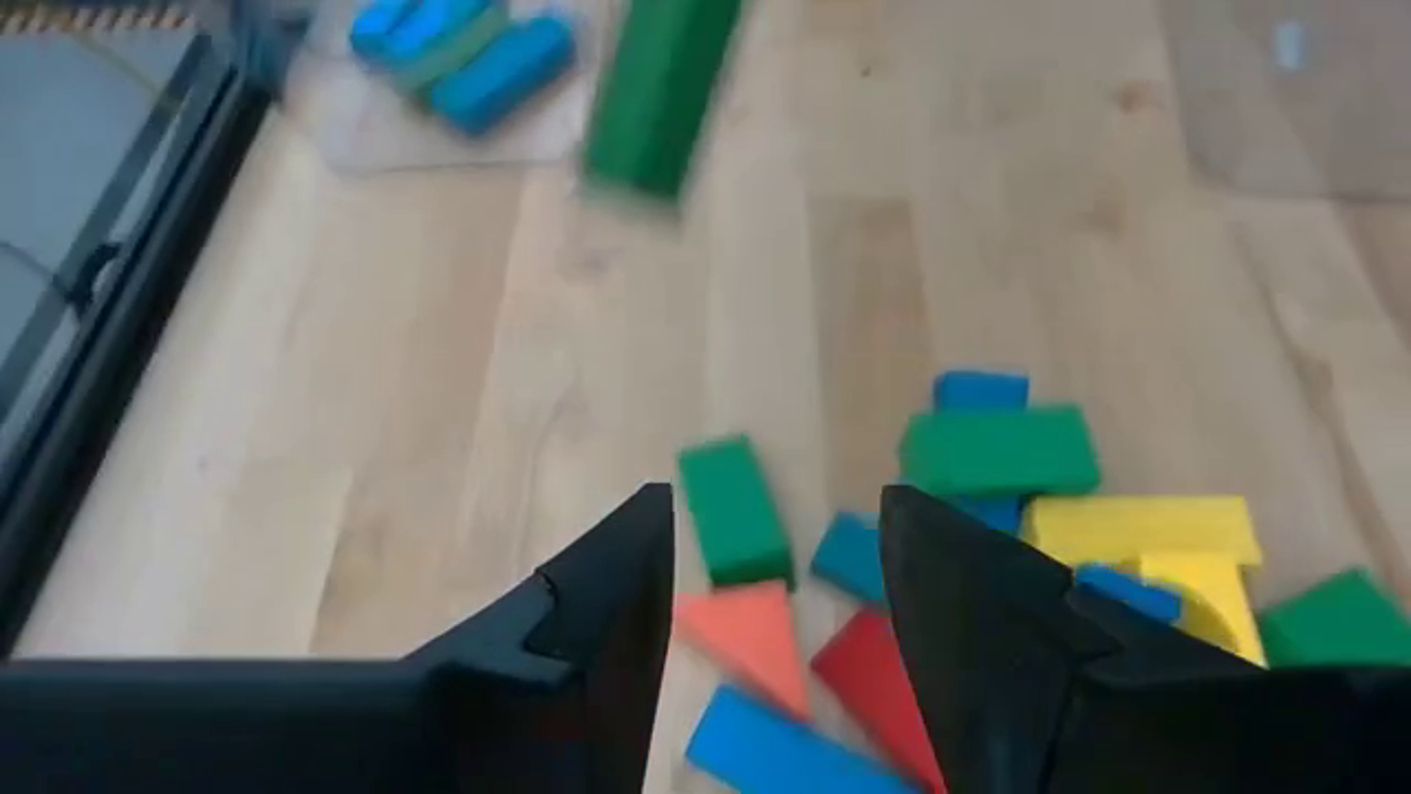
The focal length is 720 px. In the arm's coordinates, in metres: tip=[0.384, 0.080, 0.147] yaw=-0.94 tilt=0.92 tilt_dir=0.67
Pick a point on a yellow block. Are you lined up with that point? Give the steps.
Yellow block: at (1081, 528)
Spot straight below the gripper: (773, 687)
Error right in the picture ~ 0.107 m
Error up in the picture ~ 0.050 m
Picture right, in the arm's axes = (cos(yaw), sin(yaw)) = (cos(-0.94), sin(-0.94)) = (0.590, -0.808)
Picture up, in the arm's axes = (-sin(yaw), cos(yaw)) = (0.808, 0.590)
Move = error right * picture right + error up * picture up = 0.107 * (0.590, -0.808) + 0.050 * (0.808, 0.590) = (0.104, -0.057) m
New position = tip + move = (0.384, 0.080) + (0.104, -0.057) = (0.488, 0.023) m
Distance to move = sqrt(0.104**2 + (-0.057)**2) = 0.119 m
Lined up (within 0.02 m)? 0.119 >= 0.02, so no
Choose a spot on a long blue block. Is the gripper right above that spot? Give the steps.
Long blue block: at (757, 748)
Spot straight below the gripper: (773, 687)
Error right in the picture ~ -0.005 m
Error up in the picture ~ -0.016 m
Picture right, in the arm's axes = (cos(yaw), sin(yaw)) = (cos(-0.94), sin(-0.94)) = (0.590, -0.808)
Picture up, in the arm's axes = (-sin(yaw), cos(yaw)) = (0.808, 0.590)
Move = error right * picture right + error up * picture up = -0.005 * (0.590, -0.808) + (-0.016) * (0.808, 0.590) = (-0.016, -0.005) m
New position = tip + move = (0.384, 0.080) + (-0.016, -0.005) = (0.368, 0.075) m
Distance to move = sqrt((-0.016)**2 + (-0.005)**2) = 0.017 m
Lined up (within 0.02 m)? 0.017 < 0.02, so yes
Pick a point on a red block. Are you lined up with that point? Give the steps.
Red block: at (860, 669)
Spot straight below the gripper: (773, 687)
Error right in the picture ~ 0.029 m
Error up in the picture ~ 0.008 m
Picture right, in the arm's axes = (cos(yaw), sin(yaw)) = (cos(-0.94), sin(-0.94)) = (0.590, -0.808)
Picture up, in the arm's axes = (-sin(yaw), cos(yaw)) = (0.808, 0.590)
Move = error right * picture right + error up * picture up = 0.029 * (0.590, -0.808) + 0.008 * (0.808, 0.590) = (0.024, -0.019) m
New position = tip + move = (0.384, 0.080) + (0.024, -0.019) = (0.408, 0.061) m
Distance to move = sqrt(0.024**2 + (-0.019)**2) = 0.031 m
Lined up (within 0.02 m)? 0.031 >= 0.02, so no
